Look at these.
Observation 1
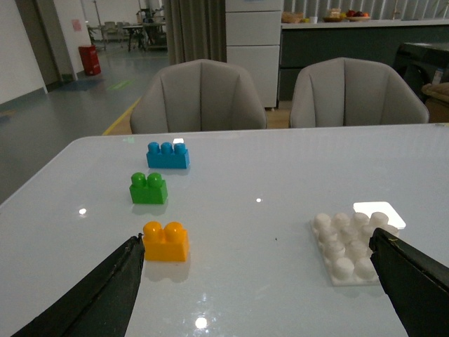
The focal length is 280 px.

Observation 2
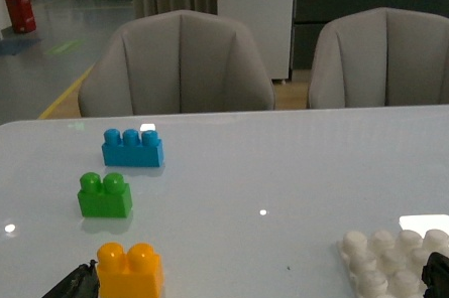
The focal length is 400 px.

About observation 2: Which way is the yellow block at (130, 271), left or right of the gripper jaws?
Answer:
left
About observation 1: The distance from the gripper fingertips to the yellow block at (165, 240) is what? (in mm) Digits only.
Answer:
331
